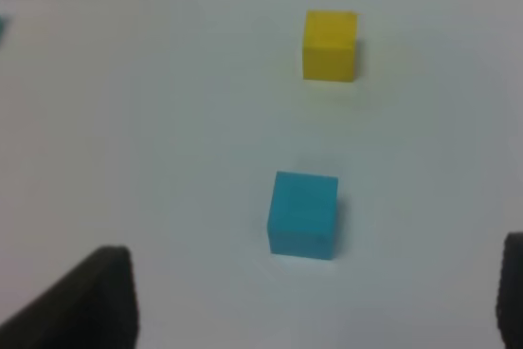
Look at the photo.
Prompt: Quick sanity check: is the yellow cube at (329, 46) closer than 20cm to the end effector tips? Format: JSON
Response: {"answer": false}

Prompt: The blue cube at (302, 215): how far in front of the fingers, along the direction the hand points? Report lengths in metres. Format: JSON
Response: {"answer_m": 0.195}

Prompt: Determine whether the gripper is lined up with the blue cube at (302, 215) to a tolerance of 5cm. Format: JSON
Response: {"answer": false}

